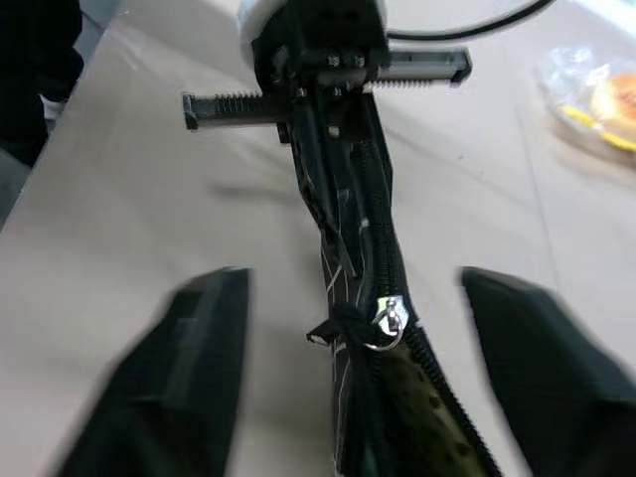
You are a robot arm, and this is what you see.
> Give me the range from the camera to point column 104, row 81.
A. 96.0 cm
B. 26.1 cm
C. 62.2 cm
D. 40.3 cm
B. 26.1 cm
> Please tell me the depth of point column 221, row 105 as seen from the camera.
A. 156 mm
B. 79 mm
A. 156 mm
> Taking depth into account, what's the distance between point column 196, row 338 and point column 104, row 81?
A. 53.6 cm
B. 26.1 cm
B. 26.1 cm
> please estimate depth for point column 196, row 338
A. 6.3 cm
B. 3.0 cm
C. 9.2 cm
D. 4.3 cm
A. 6.3 cm
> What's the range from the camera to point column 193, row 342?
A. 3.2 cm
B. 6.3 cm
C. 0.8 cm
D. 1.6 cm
B. 6.3 cm
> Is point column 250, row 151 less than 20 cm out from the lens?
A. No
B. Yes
A. No
